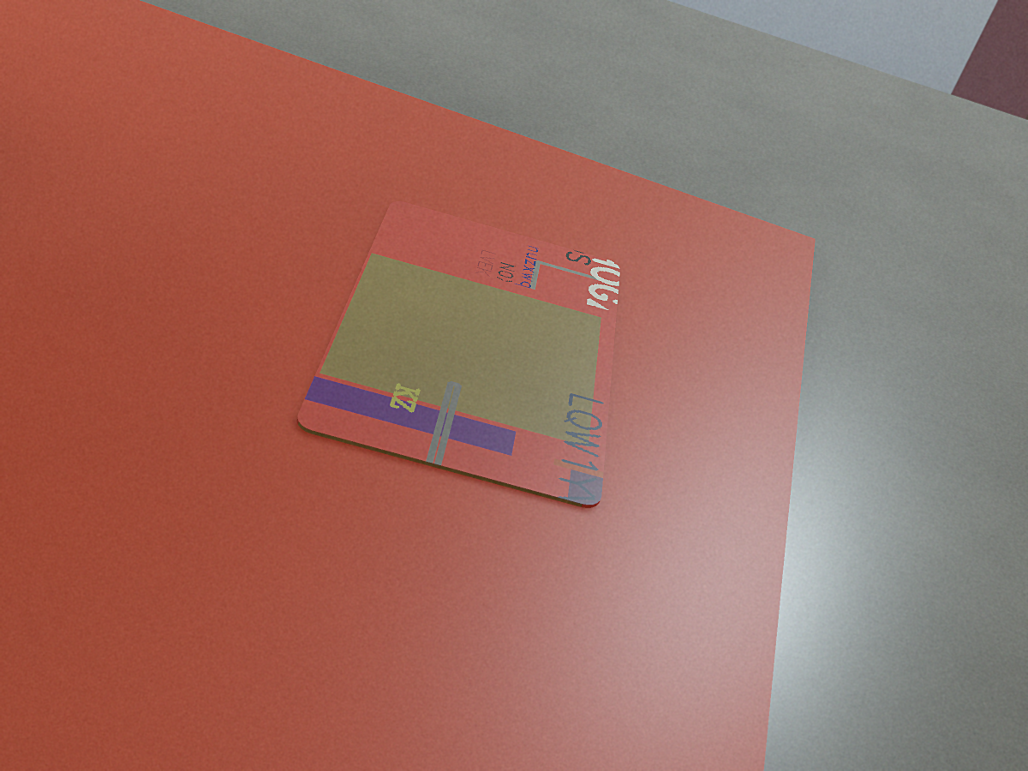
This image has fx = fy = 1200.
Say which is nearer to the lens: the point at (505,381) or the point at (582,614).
point at (582,614)

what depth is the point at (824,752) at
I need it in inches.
7.0

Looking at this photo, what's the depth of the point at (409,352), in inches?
8.9

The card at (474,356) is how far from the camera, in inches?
9.1

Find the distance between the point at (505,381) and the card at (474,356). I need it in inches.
0.3

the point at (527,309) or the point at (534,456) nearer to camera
point at (534,456)

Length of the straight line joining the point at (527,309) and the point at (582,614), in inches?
3.2

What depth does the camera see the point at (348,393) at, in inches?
8.3

